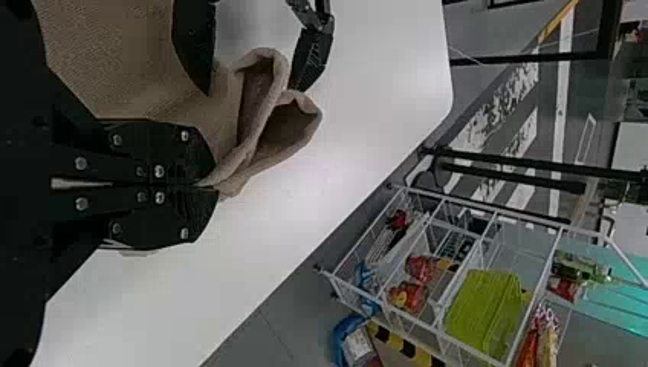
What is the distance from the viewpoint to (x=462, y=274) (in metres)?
1.91

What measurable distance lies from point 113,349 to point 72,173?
30.7 cm

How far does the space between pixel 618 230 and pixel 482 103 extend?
19.667ft

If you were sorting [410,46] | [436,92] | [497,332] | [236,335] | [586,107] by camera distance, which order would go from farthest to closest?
[586,107] → [236,335] → [497,332] → [436,92] → [410,46]

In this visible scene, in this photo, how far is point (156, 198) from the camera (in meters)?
0.16

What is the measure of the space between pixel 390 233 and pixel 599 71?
7.19m

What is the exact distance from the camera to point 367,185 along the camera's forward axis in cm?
57.7

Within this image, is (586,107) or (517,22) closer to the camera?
(517,22)

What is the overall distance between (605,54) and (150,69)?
1696mm

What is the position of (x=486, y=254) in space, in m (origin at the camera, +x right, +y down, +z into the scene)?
(0.989, 0.455, 2.072)

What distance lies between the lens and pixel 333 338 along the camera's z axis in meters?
1.93

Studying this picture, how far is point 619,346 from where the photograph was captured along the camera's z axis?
166.2 centimetres

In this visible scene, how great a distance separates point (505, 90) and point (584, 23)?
2902 millimetres

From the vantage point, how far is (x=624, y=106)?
28.173ft

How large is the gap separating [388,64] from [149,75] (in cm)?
38.3

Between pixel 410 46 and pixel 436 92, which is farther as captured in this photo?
pixel 436 92

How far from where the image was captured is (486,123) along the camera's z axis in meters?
3.00

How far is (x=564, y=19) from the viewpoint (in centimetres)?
420.3

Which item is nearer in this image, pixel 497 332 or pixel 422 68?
pixel 422 68

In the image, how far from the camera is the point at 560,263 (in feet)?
4.71

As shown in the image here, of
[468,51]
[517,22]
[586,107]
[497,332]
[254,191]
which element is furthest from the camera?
[586,107]

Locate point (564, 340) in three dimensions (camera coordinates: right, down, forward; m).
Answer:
(1.261, 0.847, 1.760)

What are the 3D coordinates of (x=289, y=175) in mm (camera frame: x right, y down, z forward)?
(-54, -9, 451)
